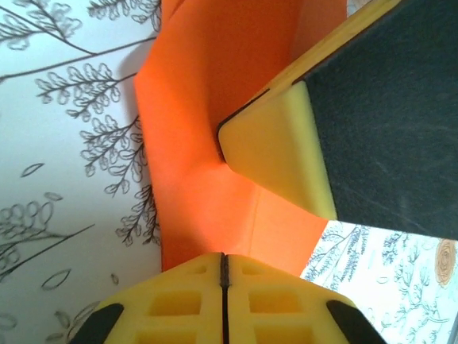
Seen from my wrist camera, is the orange sheet located at <234, 19> above or below my line, and how far in mm?
68 millimeters up
Where is the orange sheet located at <234, 19> left-right relative to the gripper fingers, and how far in mm?
3 millimeters right
How far is the orange sheet located at <234, 19> from me, looking through this camera in mm?
about 104 millimeters
